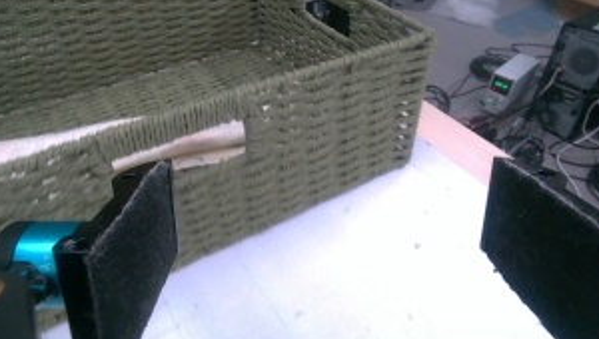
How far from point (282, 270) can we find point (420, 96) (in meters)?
0.17

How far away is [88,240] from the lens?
6.7 centimetres

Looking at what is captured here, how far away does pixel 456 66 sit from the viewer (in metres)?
1.90

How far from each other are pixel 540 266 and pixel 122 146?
19.9cm

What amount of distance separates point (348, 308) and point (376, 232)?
69mm

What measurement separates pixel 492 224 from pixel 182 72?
0.43 metres

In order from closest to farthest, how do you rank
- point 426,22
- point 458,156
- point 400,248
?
point 400,248 < point 458,156 < point 426,22

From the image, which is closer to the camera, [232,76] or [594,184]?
[232,76]

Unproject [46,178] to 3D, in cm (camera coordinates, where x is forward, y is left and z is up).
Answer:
(21.1, 12.6, -0.4)

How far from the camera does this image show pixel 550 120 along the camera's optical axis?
1.49 m

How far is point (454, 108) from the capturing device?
165.6 cm

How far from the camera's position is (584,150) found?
1.45 m

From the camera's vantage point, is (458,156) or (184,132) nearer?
(184,132)

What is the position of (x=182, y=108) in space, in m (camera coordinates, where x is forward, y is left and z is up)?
(0.233, 0.063, 0.033)

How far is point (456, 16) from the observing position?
2.27m

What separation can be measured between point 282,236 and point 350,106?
10.6 centimetres

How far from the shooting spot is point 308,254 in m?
0.31

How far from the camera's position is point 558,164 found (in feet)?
4.60

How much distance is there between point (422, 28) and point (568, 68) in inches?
52.19

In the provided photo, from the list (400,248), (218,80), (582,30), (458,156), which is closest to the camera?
(400,248)

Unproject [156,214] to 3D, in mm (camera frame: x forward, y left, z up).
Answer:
(92, 31, -10)

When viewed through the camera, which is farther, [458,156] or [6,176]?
[458,156]

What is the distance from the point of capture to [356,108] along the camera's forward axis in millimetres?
307
